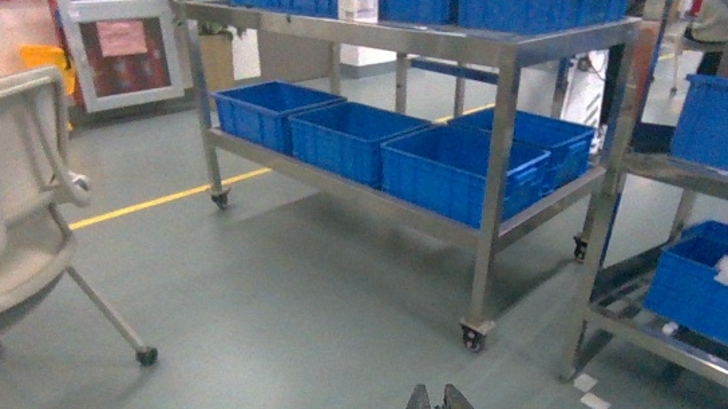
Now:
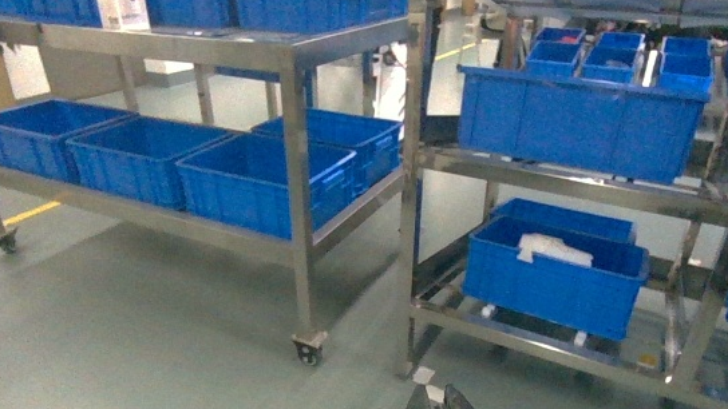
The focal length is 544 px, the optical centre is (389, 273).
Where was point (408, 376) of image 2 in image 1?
[569, 380]
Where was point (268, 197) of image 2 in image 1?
[462, 185]
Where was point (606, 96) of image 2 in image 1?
out of view
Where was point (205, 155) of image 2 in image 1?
[406, 141]
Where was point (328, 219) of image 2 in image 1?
[513, 214]
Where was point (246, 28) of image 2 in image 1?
[464, 26]
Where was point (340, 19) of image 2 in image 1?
[559, 21]
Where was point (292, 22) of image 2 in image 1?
[510, 21]
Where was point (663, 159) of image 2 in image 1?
out of view
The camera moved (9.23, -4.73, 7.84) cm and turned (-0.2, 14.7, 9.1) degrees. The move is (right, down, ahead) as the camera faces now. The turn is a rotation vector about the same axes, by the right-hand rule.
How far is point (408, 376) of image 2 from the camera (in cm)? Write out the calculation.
In image 1: (569, 380)
Lens distortion: small
With the camera's turn undone = (569, 380) rotated by (0.2, -14.7, -9.1) degrees = (437, 355)
Disparity in x = 437 - 408 = 29 px
Pixels from centre = 437 - 389 = 48 px
Depth = (focal length × move right - pixels from centre × move ahead) / disparity = (544 × 9.23 - 48 × 7.84) / 29 = (5021.12 - 376.32) / 29 = 4644.8 / 29 = 160.2 cm
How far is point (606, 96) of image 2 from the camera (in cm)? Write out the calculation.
In image 1: out of view, so can't triangulate
Depth ≈ 104.1 cm
